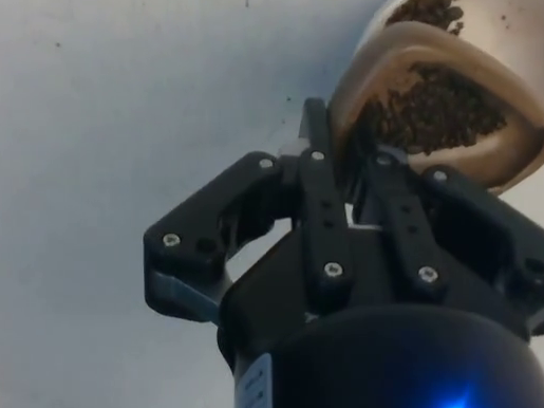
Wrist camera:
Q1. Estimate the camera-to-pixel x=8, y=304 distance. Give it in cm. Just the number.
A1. 51.6

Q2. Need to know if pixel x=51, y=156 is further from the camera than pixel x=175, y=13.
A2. Yes

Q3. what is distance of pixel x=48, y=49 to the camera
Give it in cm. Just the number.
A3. 38.4

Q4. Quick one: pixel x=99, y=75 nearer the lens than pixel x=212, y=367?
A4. Yes

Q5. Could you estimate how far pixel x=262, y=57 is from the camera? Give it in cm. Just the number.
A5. 38.2

